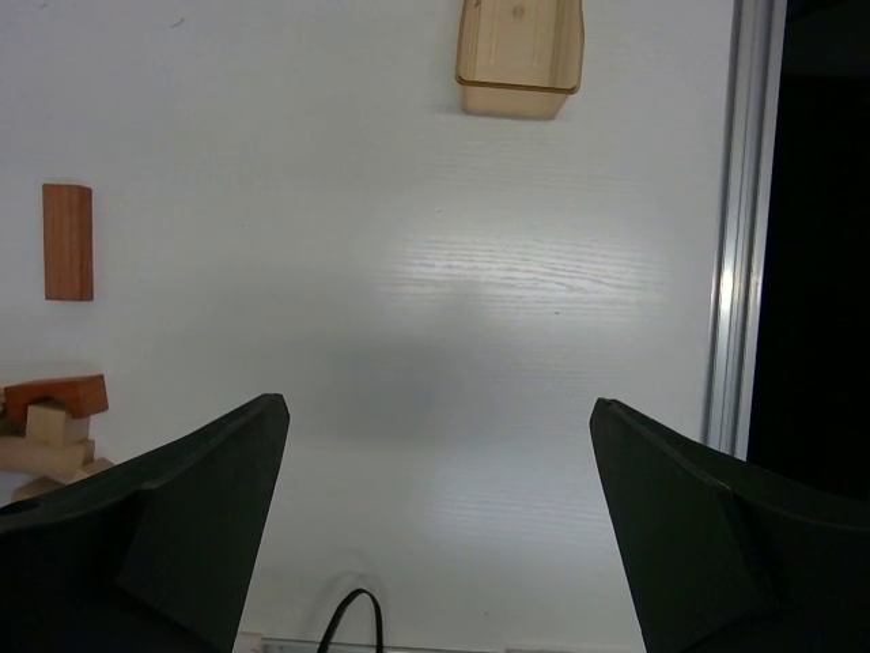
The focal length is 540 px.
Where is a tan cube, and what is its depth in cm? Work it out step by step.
Pixel: (52, 427)
Edges: (52, 445), (62, 404)
Apparent size = sqrt((62 - 52)^2 + (445 - 404)^2) = 42 px
True size ≈ 3.3 cm
Depth = focal length * true size / apparent size = 540 * 3.3 / 42 = 42.4 cm
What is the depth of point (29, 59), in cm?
41.1
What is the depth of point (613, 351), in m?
0.416
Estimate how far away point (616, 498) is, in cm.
12.7
